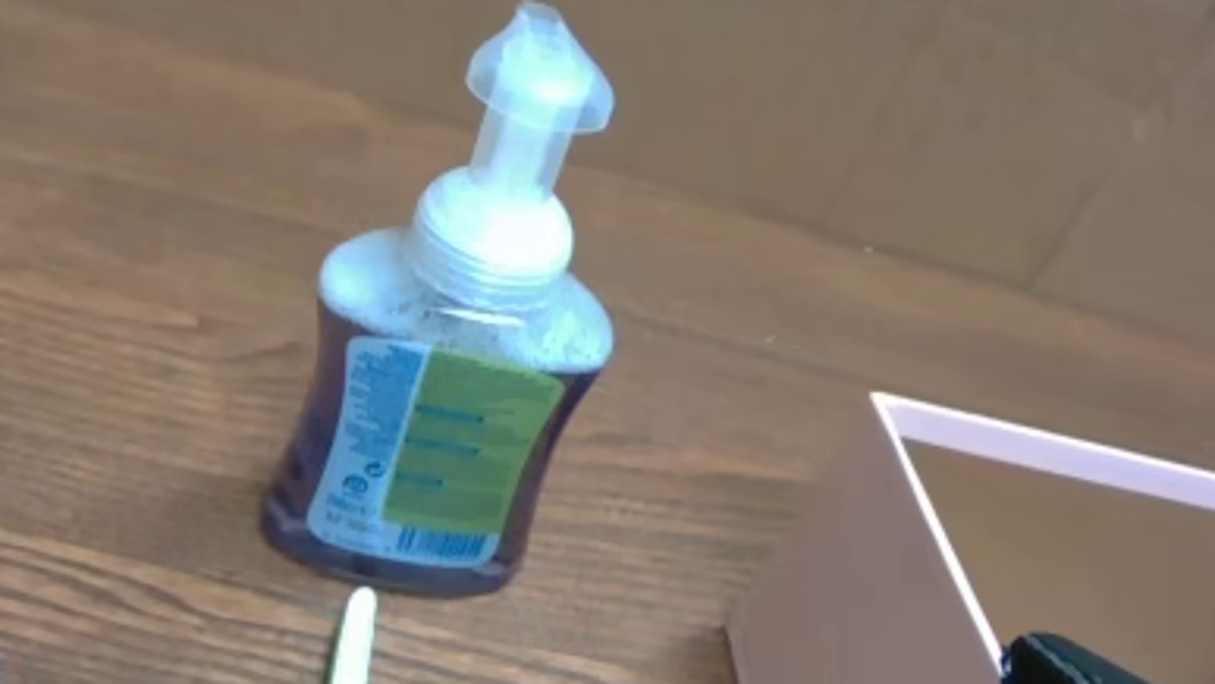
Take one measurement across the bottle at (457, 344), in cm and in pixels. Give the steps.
Real size ≈ 17.2 cm
Edges: (399, 587), (539, 4)
Size in pixels = sqrt((539 - 399)^2 + (587 - 4)^2) = 600 px
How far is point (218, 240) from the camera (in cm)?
43.8
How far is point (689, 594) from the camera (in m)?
0.346
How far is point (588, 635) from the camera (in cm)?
31.9
